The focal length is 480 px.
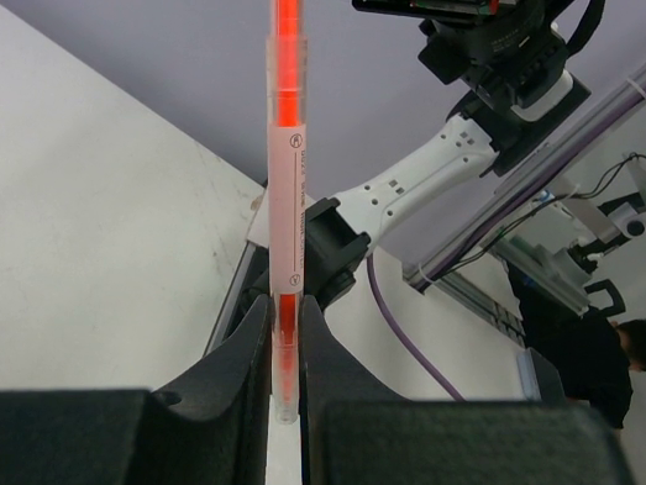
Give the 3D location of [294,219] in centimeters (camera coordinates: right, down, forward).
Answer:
(-0.8, -0.6, 13.0)

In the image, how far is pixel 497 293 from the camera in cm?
105.2

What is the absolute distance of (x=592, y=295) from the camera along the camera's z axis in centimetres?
156.7

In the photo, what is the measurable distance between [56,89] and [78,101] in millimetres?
28

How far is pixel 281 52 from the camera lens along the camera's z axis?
0.11 m

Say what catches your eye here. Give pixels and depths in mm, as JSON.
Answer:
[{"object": "pen", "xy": [285, 173], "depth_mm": 125}]

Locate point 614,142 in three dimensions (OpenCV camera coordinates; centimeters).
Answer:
(46.1, -15.8, 77.2)

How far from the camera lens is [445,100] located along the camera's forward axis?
0.69 m

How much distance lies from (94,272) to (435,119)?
0.50 m

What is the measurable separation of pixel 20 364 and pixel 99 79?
45.2 centimetres

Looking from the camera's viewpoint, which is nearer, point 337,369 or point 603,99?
point 337,369

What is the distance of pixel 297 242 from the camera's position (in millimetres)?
134

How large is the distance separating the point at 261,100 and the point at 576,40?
0.49 metres

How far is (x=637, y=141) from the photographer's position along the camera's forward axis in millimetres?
770

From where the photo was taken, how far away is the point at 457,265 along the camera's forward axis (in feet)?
2.57

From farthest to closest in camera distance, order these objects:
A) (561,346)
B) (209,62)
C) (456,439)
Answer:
(561,346)
(209,62)
(456,439)

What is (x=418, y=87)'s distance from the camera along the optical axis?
680mm
